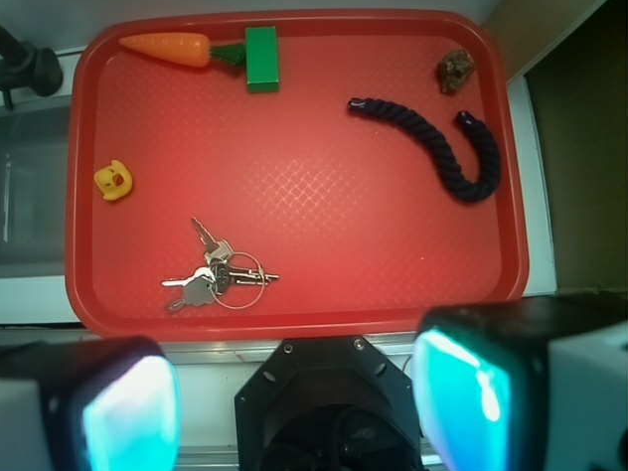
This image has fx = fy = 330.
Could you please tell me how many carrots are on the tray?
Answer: There is one carrot on the tray.
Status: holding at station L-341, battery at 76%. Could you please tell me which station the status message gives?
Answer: Station L-341
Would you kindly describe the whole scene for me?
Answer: A red tray holds a toy carrot, a green block, a dark piece of rope, a small brown lump, a little yellow duck and a bunch of keys on a ring. Parts of a black gripper with glowing blue-green pads show along the bottom edge. A grey basin is partly visible on the left.
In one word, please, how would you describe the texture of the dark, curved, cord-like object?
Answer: Twisted
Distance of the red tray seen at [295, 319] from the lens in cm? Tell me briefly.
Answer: Estimated at 27.7cm.
